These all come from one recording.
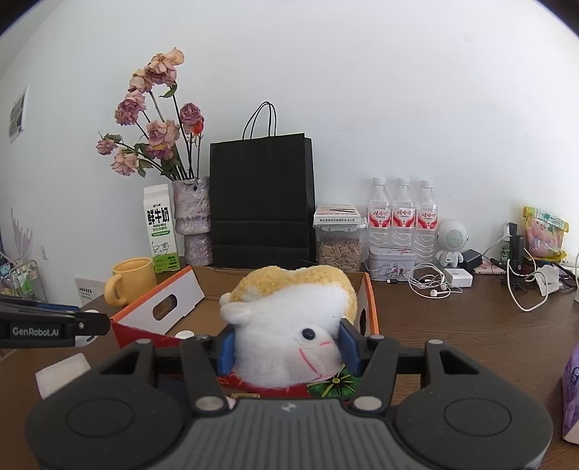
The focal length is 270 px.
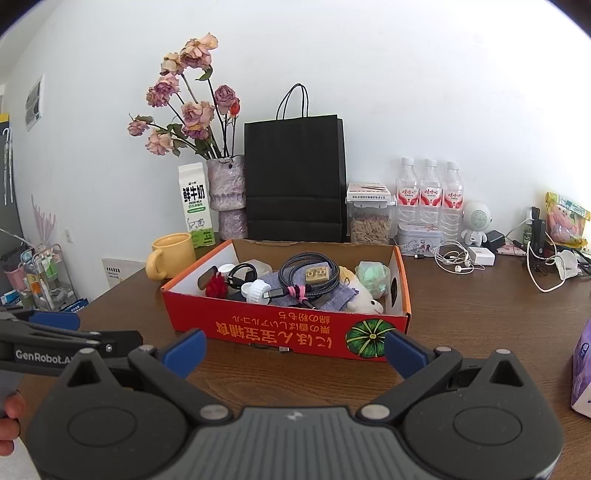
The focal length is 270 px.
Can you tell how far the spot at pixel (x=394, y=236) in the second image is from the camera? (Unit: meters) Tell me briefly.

0.658 m.

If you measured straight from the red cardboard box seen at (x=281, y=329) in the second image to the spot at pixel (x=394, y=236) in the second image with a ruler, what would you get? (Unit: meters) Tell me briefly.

Roughly 0.453 m in a straight line.

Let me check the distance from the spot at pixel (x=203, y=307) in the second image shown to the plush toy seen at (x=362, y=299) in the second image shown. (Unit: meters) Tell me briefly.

Around 0.210 m.

